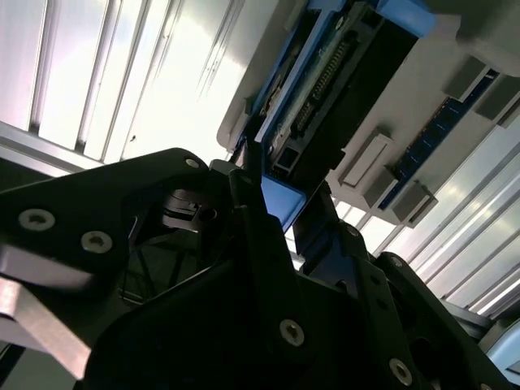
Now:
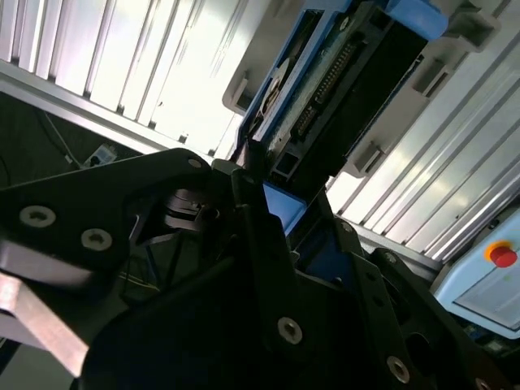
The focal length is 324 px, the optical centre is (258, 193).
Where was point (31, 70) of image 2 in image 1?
out of view
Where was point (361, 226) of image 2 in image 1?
hidden
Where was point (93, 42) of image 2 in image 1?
[36, 58]
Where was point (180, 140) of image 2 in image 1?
hidden
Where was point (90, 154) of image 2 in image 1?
hidden
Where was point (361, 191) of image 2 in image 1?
[395, 237]
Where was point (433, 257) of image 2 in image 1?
[479, 312]
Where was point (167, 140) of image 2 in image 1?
hidden
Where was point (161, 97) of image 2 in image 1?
[133, 128]
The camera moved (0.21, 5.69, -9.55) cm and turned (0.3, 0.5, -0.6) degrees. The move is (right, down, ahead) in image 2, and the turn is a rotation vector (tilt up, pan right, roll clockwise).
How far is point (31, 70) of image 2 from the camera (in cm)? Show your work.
Same point in image 1: out of view, so can't triangulate
Depth ≈ 36.0 cm
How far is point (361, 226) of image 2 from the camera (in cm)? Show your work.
Same point in image 1: hidden, so can't triangulate
Depth ≈ 47.4 cm
